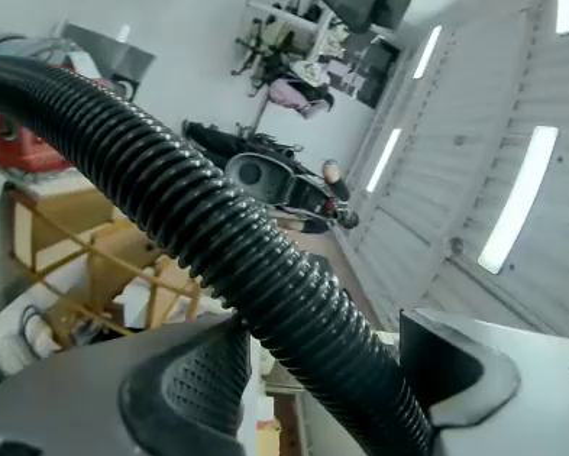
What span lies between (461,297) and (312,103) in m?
2.572

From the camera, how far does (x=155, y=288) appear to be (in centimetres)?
57.0

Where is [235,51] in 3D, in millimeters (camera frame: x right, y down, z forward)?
(-581, -1791, 1871)

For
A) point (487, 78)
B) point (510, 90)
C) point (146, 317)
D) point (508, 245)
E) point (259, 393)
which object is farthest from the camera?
point (487, 78)

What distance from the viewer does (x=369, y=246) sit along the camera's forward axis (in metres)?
3.774

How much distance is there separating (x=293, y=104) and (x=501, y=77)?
8.713 ft

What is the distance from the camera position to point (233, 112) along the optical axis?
9.660 ft

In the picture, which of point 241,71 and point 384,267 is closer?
point 241,71

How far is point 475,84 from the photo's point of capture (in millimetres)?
1918

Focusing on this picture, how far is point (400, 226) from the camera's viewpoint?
119.98 inches

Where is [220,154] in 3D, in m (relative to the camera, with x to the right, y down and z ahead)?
(-0.527, -0.585, 1.717)

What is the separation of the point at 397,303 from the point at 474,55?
12.794 feet

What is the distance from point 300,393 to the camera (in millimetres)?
1262

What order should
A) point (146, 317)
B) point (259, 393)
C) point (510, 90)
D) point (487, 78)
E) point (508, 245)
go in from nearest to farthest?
point (146, 317) → point (259, 393) → point (508, 245) → point (510, 90) → point (487, 78)

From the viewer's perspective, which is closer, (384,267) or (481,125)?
(481,125)

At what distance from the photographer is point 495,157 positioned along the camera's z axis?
1.580m

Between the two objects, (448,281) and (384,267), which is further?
(384,267)

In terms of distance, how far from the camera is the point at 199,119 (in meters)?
1.985

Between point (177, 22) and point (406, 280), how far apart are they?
3.371 m

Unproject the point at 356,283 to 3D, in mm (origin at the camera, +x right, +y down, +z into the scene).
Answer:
(1014, 807, 3000)

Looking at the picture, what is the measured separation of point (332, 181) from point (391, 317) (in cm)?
179.8

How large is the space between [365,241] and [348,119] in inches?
119.02

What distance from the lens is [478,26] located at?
1.783 m
